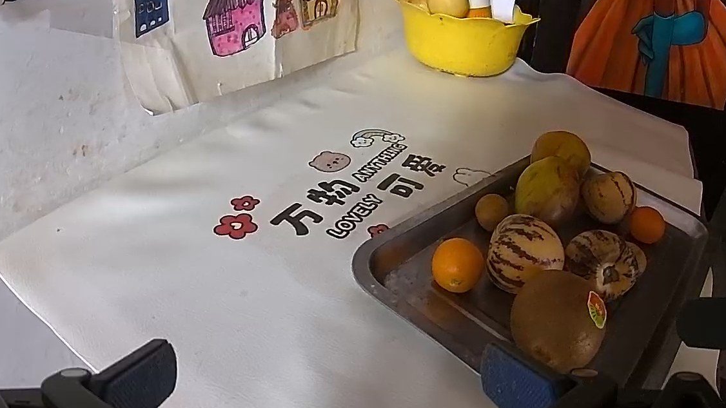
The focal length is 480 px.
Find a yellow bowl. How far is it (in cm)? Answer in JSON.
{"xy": [451, 44], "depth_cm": 60.5}
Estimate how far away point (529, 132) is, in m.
0.52
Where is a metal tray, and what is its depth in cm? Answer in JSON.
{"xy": [394, 263], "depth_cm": 31.9}
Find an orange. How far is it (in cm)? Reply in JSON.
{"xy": [458, 263], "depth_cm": 28.5}
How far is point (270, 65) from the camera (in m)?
0.50
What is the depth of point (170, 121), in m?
0.43
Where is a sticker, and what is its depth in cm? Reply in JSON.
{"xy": [598, 312], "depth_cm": 22.3}
